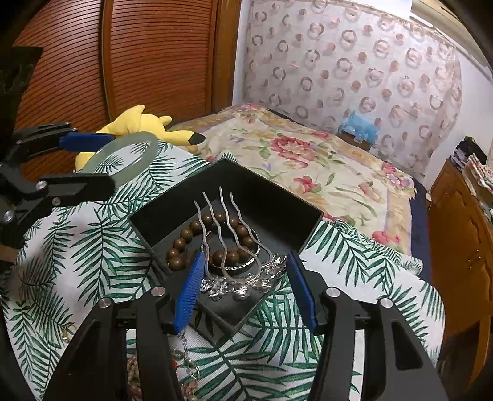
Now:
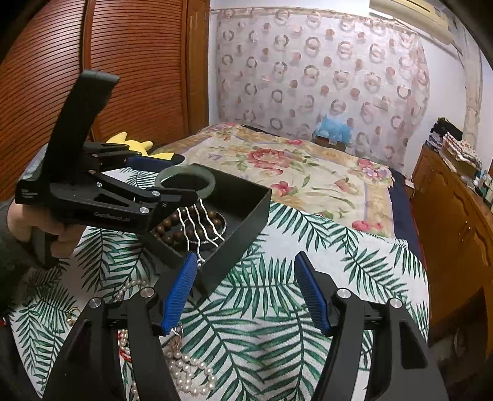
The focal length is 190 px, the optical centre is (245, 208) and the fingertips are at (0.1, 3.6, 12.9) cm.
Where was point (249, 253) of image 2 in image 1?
[282, 285]
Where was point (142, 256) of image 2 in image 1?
[150, 272]
